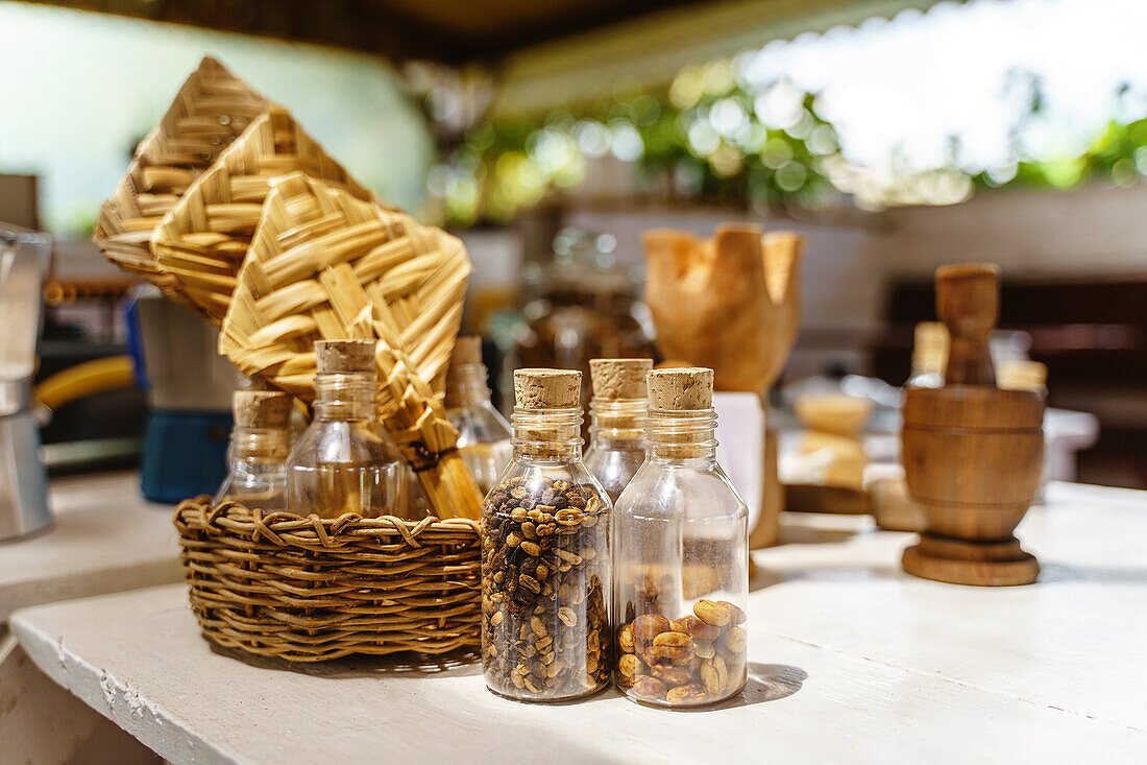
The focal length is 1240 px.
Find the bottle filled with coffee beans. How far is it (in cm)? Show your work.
Position in the image: (546, 552)
Endpoints: (546, 368), (546, 699)
Apparent span = 699 − 368 = 331 px
True span ≈ 11.0 cm
Depth = focal length × true span / apparent span = 1240 × 11.0 / 331 = 41.2 cm
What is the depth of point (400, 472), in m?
0.458
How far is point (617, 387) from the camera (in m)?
0.460
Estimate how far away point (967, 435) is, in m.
0.551
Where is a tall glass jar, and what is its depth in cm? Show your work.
Position in the image: (680, 557)
Endpoints: (680, 368), (680, 704)
Apparent span = 704 − 368 = 336 px
True span ≈ 11.2 cm
Depth = focal length × true span / apparent span = 1240 × 11.2 / 336 = 41.3 cm
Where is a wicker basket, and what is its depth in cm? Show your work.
Position in the image: (331, 581)
Endpoints: (184, 568), (480, 595)
Apparent span = √((480 − 184)² + (595 − 568)²) = 297 px
True span ≈ 10.6 cm
Depth = focal length × true span / apparent span = 1240 × 10.6 / 297 = 44.3 cm
